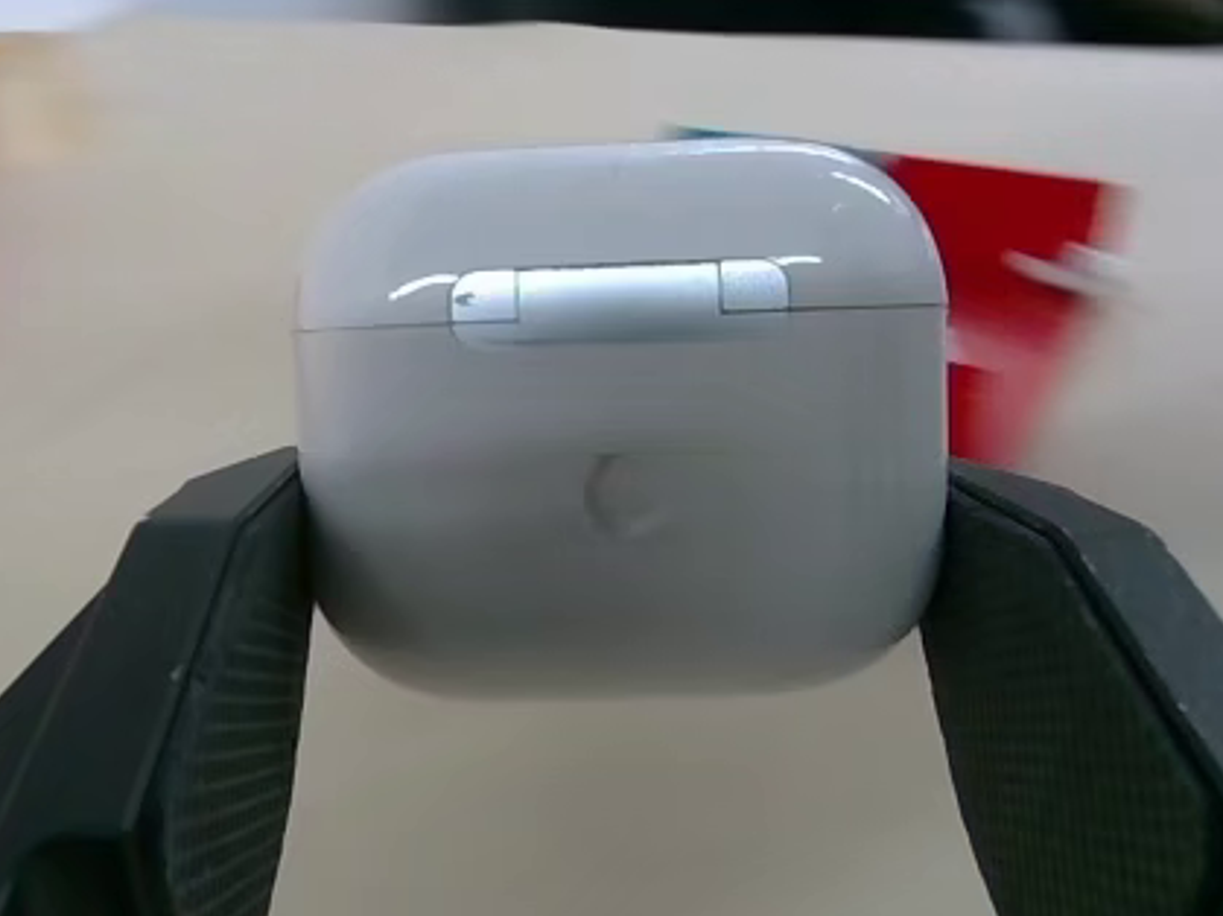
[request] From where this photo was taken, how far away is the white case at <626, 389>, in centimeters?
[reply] 8.5 centimeters
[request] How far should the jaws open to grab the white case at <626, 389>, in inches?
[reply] 1.9 inches
